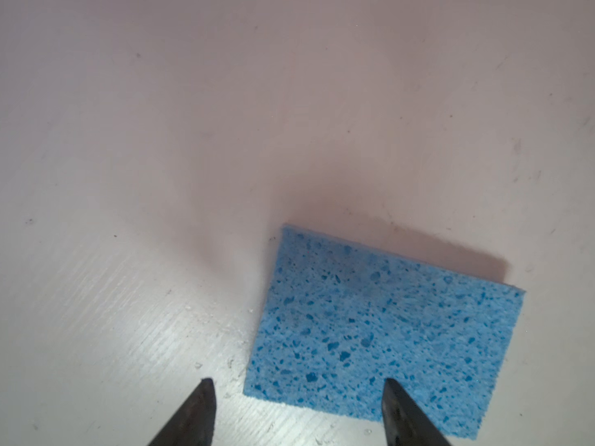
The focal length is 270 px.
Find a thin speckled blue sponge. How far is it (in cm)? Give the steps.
Location: (367, 315)
Edges: (264, 310), (499, 369)
Apparent size = √((499 − 264)² + (369 − 310)²) = 242 px
Real size ≈ 11.8 cm
Depth = focal length × real size ÷ apparent size = 270 × 11.8 ÷ 242 = 13.2 cm
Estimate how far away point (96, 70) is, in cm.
11.8
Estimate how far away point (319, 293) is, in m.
0.123
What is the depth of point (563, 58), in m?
0.134
